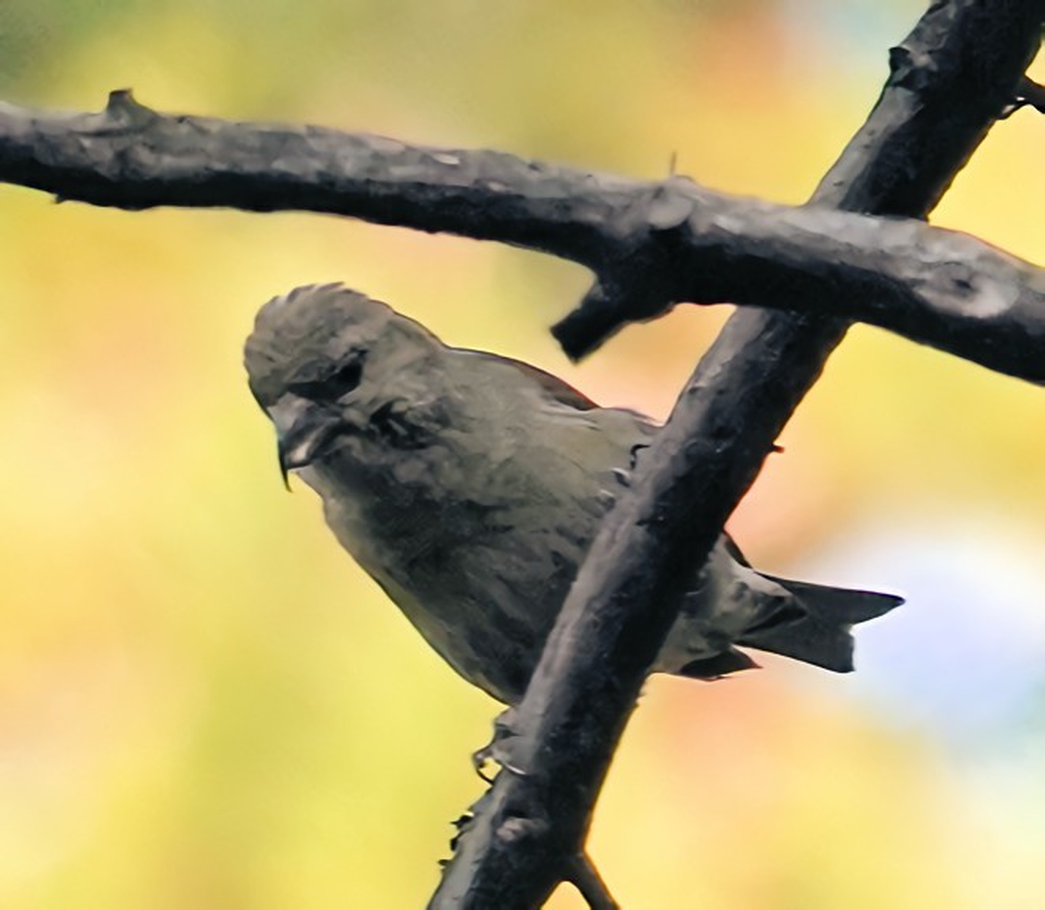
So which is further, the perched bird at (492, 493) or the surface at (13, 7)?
the surface at (13, 7)

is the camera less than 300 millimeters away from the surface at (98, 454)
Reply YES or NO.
NO

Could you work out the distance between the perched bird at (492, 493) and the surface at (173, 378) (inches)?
4.5 inches

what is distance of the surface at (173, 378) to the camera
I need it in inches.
20.4 inches

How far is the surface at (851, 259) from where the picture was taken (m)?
0.327 meters

